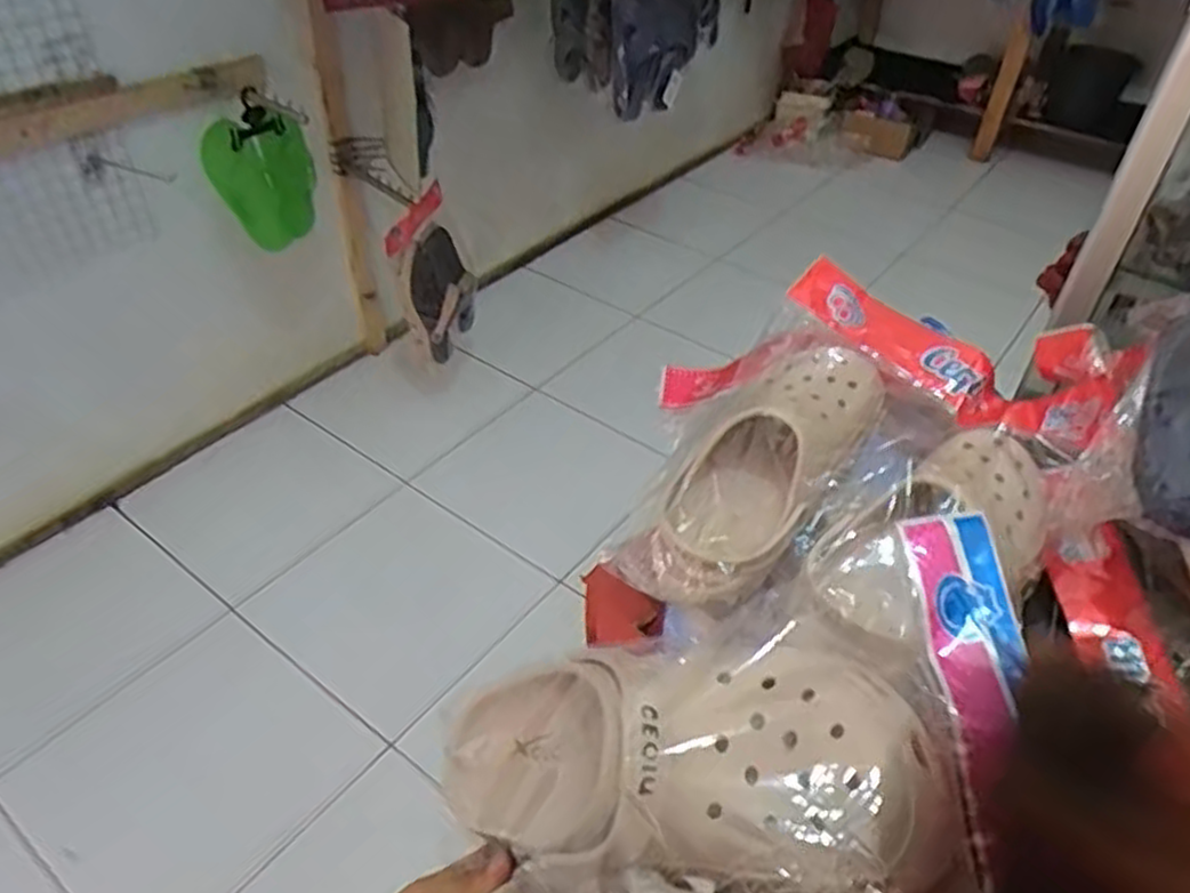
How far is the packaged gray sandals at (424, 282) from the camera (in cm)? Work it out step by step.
Opposite edges: (434, 179), (444, 363)
True size: about 37.5 cm
Apparent size = sqrt((444 - 434)^2 + (363 - 179)^2) = 184 px
Focal length: about 820 px
Depth = focal length * true size / apparent size = 820 * 37.5 / 184 = 167.1 cm
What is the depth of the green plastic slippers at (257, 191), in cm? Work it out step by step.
Opposite edges: (270, 116), (269, 251)
True size: about 24.4 cm
Apparent size = sqrt((270 - 269)^2 + (251 - 116)^2) = 135 px
Depth = focal length * true size / apparent size = 820 * 24.4 / 135 = 148.2 cm
